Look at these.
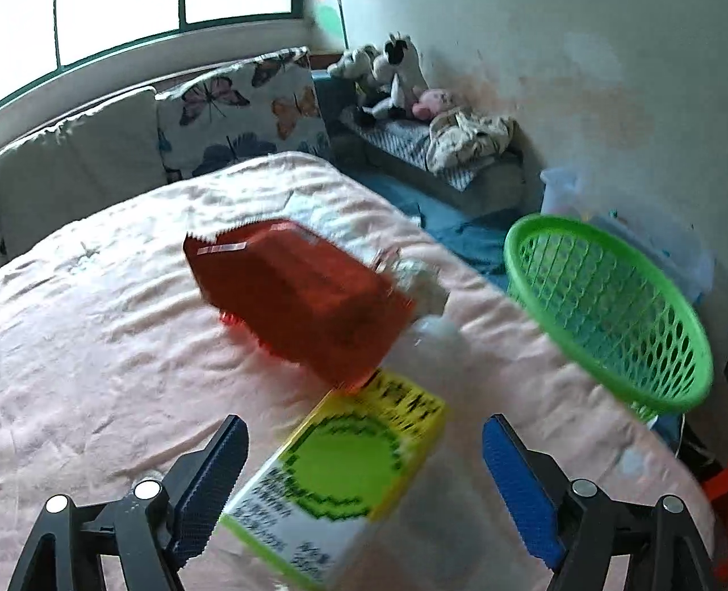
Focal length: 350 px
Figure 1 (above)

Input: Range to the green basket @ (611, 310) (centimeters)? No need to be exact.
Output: 39cm
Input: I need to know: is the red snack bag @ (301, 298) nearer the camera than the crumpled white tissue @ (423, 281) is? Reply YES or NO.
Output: YES
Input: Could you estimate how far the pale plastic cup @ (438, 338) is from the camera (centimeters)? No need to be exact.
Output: 18cm
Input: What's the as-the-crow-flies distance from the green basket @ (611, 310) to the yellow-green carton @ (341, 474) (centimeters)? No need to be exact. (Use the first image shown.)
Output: 44cm
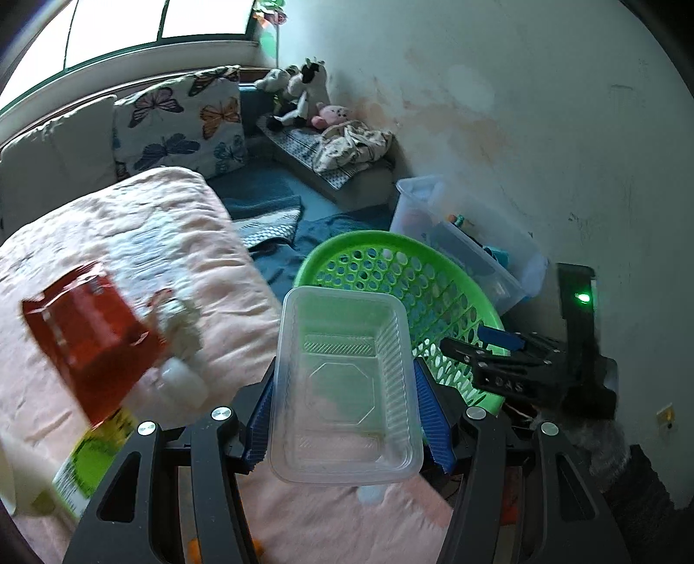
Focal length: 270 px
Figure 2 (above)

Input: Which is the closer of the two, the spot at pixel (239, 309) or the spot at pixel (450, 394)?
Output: The spot at pixel (450, 394)
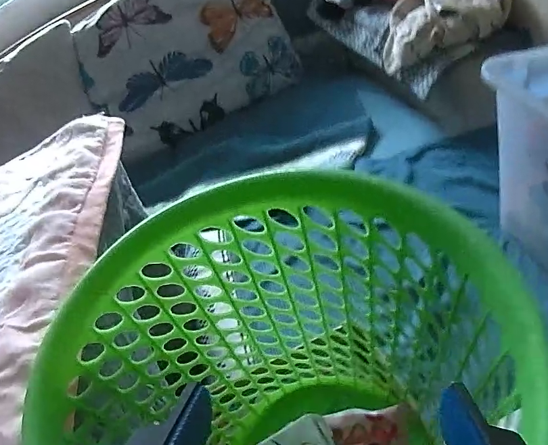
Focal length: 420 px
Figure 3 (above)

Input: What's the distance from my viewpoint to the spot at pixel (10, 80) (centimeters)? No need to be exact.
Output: 97cm
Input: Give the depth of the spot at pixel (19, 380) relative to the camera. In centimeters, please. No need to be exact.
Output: 21cm
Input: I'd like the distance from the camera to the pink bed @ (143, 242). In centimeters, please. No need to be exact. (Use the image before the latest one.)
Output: 25cm
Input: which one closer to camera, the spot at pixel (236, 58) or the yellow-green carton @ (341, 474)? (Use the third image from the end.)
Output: The yellow-green carton @ (341, 474)
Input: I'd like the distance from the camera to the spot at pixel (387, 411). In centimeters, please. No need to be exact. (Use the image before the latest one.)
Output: 12cm
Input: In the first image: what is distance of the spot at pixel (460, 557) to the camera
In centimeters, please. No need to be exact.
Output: 13cm
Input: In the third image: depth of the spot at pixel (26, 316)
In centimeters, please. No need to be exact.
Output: 25cm
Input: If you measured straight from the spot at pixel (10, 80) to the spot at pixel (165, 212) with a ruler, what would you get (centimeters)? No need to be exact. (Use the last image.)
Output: 107cm
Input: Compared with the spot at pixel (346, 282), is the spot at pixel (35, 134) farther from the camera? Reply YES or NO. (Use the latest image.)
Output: YES
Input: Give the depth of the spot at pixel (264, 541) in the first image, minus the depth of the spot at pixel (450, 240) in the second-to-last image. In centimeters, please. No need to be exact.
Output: -49cm
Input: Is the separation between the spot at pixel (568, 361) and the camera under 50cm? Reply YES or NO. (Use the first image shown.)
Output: YES
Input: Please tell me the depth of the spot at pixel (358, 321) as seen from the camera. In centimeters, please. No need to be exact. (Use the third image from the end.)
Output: 16cm
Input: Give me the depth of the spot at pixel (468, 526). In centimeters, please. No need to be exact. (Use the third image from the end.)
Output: 14cm
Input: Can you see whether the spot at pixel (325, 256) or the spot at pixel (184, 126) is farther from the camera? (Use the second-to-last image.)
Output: The spot at pixel (184, 126)
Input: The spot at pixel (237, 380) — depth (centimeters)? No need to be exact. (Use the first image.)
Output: 20cm
